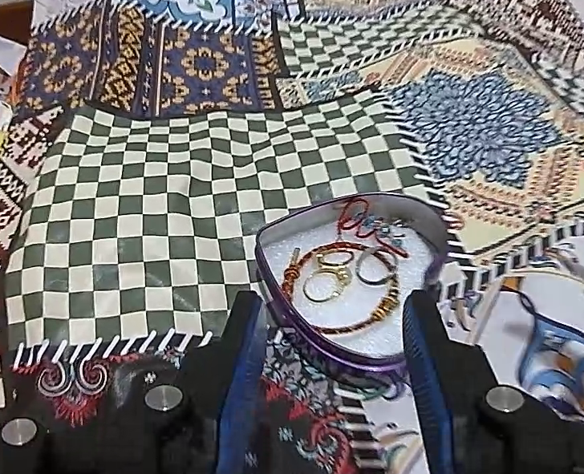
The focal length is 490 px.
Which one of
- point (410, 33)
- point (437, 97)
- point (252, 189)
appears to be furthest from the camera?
point (410, 33)

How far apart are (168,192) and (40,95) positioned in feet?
0.67

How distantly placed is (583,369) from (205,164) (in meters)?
0.25

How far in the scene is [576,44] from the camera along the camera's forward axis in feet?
1.71

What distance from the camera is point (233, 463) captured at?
8.0 cm

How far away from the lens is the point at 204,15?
43.7cm

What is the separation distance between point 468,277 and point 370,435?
0.349 feet

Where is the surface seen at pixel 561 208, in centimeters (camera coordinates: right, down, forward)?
(16.1, -1.4, 26.5)

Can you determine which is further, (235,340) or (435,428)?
(235,340)

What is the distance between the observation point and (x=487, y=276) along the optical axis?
0.845 feet

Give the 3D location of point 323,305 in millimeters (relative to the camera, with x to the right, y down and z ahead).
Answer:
(15, 33, 236)

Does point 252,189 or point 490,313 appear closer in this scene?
point 490,313

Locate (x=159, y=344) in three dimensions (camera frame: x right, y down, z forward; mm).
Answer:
(-67, 55, 240)

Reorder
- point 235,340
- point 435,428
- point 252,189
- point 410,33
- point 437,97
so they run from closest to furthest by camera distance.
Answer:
point 435,428 → point 235,340 → point 252,189 → point 437,97 → point 410,33

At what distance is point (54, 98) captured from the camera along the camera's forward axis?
0.38 meters

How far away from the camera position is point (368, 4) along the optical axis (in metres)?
0.53

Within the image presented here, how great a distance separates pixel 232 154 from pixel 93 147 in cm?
9.7

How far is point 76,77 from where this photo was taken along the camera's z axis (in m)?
0.38

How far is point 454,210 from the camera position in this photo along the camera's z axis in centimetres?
29.5

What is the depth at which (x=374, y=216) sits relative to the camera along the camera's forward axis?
0.875 ft

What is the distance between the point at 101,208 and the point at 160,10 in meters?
0.24

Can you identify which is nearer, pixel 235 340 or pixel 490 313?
pixel 235 340

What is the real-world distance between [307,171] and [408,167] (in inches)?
2.58
